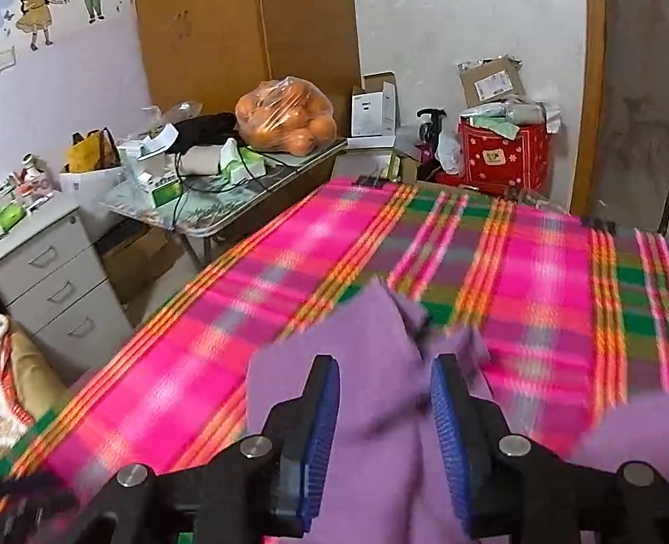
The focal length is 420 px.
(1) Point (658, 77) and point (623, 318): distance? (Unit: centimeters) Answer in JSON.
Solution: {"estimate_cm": 150.5}
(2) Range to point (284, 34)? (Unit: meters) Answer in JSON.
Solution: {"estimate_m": 1.251}
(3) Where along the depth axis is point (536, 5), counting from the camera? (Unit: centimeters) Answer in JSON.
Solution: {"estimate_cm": 109.5}
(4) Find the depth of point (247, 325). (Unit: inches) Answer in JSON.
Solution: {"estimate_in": 15.5}
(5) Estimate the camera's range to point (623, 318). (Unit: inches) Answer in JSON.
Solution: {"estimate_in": 12.5}
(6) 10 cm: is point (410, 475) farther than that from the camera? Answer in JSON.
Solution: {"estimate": true}
